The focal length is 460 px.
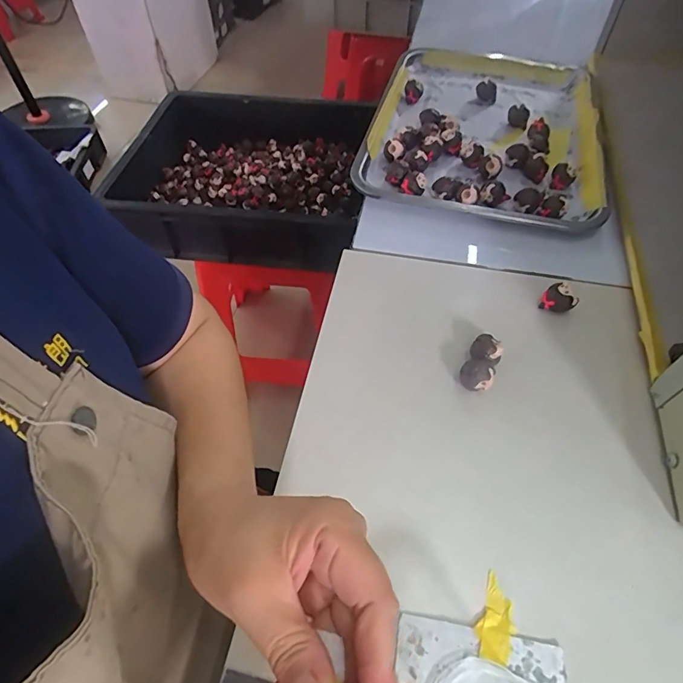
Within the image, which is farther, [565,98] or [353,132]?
[353,132]

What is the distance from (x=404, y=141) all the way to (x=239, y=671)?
511 millimetres

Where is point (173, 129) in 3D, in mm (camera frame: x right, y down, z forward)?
(-386, -489, 1054)

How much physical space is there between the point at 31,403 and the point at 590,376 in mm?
375

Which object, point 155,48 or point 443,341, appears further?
point 155,48

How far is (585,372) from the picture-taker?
372 mm

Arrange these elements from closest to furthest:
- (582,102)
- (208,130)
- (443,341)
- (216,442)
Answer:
(216,442), (443,341), (582,102), (208,130)

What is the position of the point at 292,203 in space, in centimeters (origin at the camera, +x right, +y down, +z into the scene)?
(-9.4, -26.1, 86.9)

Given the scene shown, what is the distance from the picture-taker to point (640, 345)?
37.3cm

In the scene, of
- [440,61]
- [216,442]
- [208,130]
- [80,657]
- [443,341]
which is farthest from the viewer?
[208,130]

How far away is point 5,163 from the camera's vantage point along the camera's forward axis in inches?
7.93

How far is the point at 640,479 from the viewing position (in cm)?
31.9

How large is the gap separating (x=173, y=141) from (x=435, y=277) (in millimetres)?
894

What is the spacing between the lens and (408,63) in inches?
26.08

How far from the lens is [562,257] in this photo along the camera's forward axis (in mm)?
448

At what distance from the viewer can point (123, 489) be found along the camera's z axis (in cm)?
22.7

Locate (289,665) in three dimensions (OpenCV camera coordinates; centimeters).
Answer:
(-2.0, 12.2, 17.2)

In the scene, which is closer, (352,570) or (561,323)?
(352,570)

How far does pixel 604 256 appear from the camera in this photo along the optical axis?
43.6cm

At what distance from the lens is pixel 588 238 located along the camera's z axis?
0.442 m

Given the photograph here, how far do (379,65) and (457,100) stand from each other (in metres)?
1.435

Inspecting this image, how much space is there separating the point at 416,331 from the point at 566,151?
0.330 meters

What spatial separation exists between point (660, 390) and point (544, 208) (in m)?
0.211
